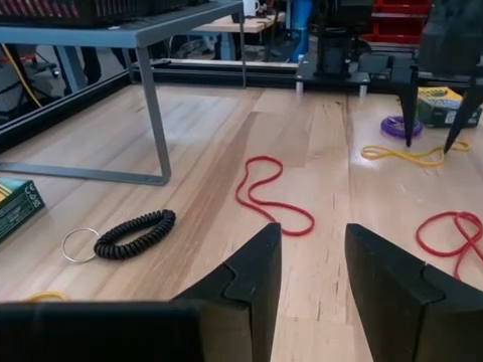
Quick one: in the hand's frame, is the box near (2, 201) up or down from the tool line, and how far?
The gripper's vertical error to the box near (2, 201), expressed in its own frame, is 40 mm down.

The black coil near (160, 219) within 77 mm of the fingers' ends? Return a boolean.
false

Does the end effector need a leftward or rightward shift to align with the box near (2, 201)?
The box near (2, 201)? left.

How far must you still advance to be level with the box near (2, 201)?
126 mm forward.

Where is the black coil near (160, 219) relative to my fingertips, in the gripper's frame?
It's 111 mm left, 61 mm down and 139 mm forward.

